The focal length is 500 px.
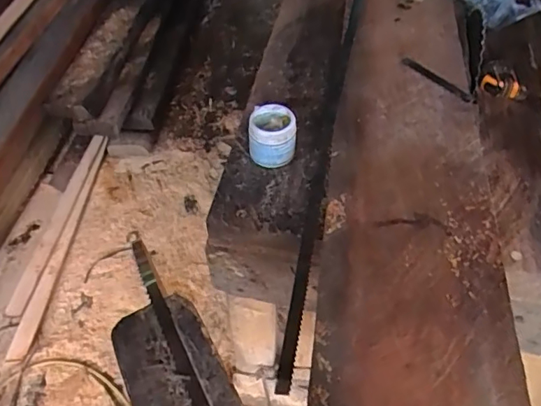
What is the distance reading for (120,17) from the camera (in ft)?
6.639

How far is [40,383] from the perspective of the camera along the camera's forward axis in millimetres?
1348

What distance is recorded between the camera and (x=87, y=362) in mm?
1393

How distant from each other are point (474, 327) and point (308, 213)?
241 mm

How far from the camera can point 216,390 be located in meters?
0.335

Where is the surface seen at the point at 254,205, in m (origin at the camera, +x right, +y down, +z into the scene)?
(-0.023, 0.003, 0.709)

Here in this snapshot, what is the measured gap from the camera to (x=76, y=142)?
1839mm

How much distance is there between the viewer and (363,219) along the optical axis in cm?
61.4

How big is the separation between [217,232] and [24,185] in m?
1.271

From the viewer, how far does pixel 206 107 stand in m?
2.005

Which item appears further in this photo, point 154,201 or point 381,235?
point 154,201

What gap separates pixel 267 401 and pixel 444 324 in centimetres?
80.9

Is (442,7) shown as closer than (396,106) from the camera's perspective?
No

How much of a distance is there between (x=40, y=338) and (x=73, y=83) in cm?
86.2

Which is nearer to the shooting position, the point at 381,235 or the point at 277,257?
the point at 381,235

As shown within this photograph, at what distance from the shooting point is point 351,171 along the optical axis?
0.678 m

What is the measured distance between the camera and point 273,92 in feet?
2.841

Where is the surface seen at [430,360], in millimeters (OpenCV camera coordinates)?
(158, 155, 496)

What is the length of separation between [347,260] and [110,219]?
1.297 metres

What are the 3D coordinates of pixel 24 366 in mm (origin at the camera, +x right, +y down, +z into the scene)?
(-682, 451, 1373)

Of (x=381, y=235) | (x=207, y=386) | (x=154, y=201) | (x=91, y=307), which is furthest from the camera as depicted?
(x=154, y=201)

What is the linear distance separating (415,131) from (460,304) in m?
0.278

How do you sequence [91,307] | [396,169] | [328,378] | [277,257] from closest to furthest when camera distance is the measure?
[328,378] → [396,169] → [277,257] → [91,307]
